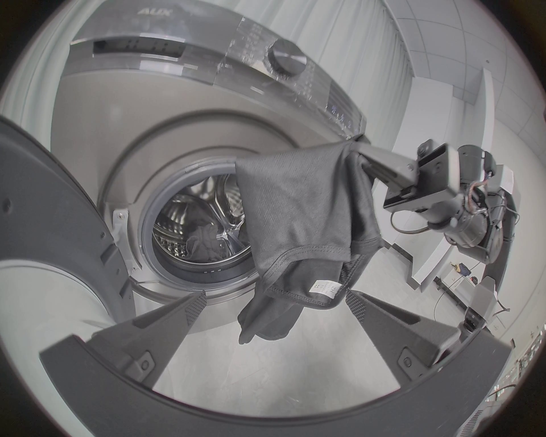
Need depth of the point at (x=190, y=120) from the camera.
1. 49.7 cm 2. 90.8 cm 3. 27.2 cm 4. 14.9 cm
4
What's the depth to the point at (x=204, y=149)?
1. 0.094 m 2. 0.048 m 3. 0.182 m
3
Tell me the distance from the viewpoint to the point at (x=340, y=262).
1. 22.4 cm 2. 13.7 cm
2
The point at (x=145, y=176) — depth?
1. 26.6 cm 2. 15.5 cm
2
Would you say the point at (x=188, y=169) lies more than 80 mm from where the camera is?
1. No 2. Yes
2
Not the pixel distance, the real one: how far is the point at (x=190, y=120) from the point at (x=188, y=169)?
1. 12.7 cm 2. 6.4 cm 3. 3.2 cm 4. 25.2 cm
2
